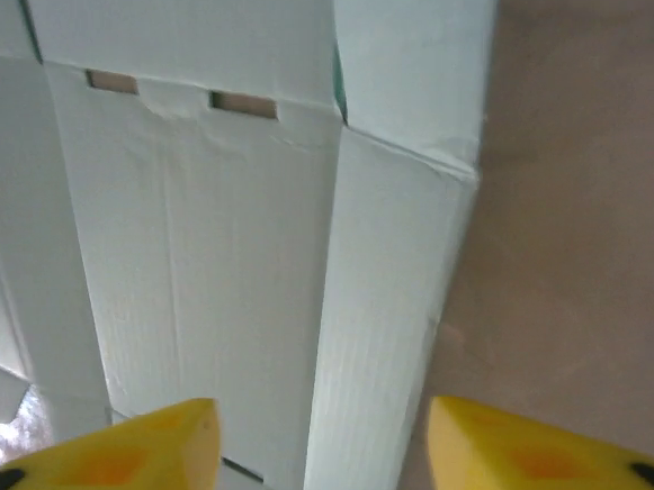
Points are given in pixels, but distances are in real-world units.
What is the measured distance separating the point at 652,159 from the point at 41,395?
0.270m

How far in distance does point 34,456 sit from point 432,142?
3.75 inches

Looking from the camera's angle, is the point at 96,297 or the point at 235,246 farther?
the point at 96,297

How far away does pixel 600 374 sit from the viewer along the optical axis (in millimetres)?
112

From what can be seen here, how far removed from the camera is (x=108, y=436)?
0.238 ft

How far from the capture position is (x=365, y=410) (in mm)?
146

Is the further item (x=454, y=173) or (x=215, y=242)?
(x=215, y=242)

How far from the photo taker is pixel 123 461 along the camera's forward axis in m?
0.069

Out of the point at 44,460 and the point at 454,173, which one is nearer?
the point at 44,460

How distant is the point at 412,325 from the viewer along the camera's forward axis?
0.126m

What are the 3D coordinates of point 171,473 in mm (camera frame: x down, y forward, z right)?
(35, 66, -24)

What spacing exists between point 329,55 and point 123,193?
84 mm

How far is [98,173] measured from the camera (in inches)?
5.75

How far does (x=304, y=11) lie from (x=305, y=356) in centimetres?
10.1

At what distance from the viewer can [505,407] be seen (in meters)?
0.126

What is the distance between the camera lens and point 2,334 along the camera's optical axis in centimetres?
21.2

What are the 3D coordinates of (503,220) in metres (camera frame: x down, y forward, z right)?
(-0.006, 0.106, 0.042)

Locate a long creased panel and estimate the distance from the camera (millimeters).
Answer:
(377, 321), 130 millimeters
